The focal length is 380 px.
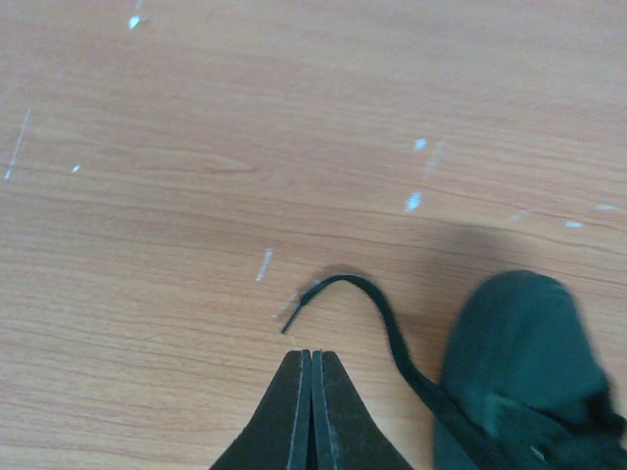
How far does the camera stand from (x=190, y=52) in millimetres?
252

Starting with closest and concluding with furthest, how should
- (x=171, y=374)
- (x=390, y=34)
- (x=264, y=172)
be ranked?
1. (x=171, y=374)
2. (x=264, y=172)
3. (x=390, y=34)

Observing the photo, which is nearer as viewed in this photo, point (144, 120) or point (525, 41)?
point (144, 120)

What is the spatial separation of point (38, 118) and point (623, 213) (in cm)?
37.2

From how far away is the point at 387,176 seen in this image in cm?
23.7

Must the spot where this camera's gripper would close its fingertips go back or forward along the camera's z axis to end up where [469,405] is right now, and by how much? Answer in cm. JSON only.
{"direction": "forward", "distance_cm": 7.4}

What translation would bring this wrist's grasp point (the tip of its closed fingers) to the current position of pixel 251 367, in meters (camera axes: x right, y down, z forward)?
(-0.033, 0.038, 0.116)

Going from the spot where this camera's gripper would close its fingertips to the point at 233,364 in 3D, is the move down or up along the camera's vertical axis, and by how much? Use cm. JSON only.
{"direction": "down", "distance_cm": 3.6}

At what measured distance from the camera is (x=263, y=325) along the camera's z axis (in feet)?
0.71

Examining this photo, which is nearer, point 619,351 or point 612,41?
point 619,351

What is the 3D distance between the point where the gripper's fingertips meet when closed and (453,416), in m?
0.11

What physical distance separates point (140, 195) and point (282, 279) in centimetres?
10.0

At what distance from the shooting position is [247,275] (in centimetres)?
22.2

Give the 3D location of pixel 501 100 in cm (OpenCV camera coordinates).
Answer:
(12.7, -9.0, 25.1)

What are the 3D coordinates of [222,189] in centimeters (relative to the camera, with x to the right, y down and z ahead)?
(-5.3, -2.9, 23.2)

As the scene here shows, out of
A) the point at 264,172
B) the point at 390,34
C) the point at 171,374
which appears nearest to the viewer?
the point at 171,374

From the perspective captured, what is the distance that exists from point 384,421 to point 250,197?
0.15 metres

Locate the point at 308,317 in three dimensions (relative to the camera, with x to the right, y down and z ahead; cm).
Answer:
(-0.1, 4.6, 21.8)

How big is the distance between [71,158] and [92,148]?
0.01m

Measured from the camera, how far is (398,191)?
235 millimetres

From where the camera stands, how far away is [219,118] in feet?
0.80

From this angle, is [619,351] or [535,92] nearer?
[619,351]

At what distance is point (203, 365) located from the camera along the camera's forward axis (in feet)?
0.69

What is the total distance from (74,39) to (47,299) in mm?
170

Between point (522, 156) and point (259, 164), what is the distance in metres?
0.17

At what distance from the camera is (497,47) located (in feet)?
0.85

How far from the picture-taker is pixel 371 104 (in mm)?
248
